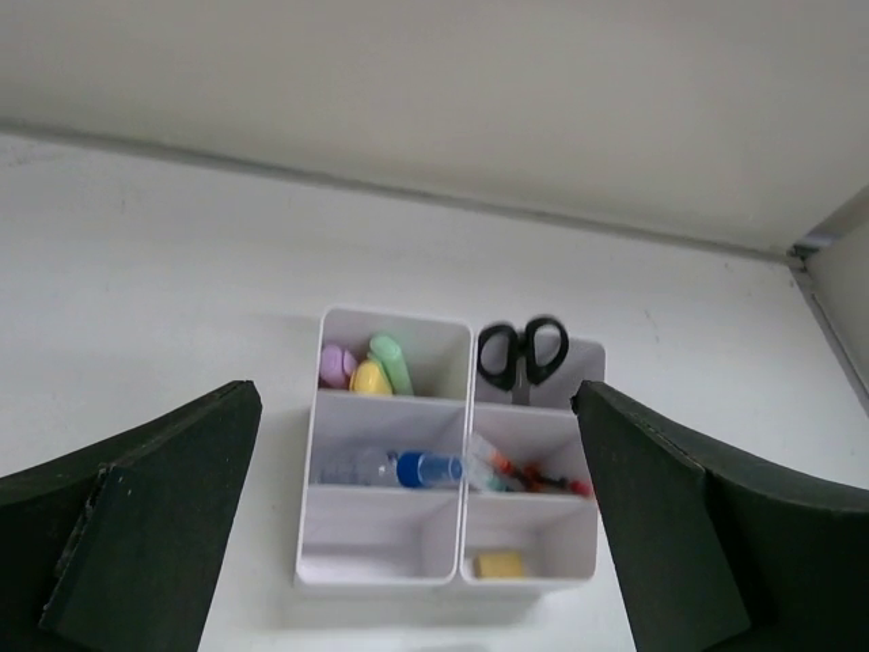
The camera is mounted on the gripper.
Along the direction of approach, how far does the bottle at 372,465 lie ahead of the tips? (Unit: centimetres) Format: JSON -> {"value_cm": 6.7}
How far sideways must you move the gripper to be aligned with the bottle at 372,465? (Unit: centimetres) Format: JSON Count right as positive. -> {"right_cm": -3.6}
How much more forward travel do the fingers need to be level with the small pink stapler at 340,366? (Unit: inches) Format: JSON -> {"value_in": 4.4}
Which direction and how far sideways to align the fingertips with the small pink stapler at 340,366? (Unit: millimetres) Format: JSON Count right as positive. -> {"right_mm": -55}
